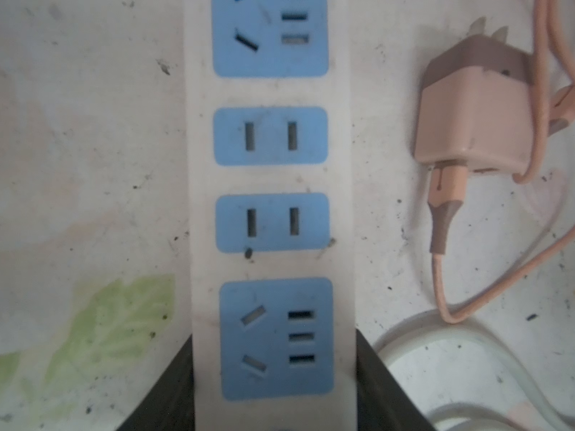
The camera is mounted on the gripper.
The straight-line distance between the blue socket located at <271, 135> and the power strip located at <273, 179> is 0.5 inches.
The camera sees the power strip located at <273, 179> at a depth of 2.8 inches.
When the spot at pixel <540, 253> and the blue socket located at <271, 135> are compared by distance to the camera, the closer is the blue socket located at <271, 135>.
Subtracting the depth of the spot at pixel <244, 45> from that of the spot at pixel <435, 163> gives 1.7 inches.
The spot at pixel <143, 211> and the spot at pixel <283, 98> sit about 2.6 inches from each other.
